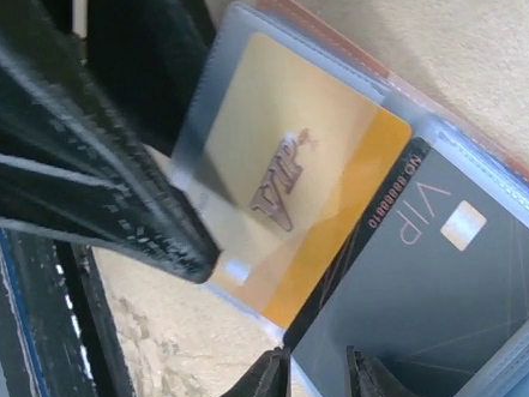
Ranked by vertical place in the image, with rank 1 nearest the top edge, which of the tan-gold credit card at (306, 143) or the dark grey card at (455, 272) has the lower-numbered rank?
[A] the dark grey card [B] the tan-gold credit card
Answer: B
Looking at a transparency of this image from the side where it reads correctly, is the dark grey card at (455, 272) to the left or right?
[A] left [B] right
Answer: B
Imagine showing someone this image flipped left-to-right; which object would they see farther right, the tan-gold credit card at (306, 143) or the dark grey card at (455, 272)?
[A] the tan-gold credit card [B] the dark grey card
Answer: A
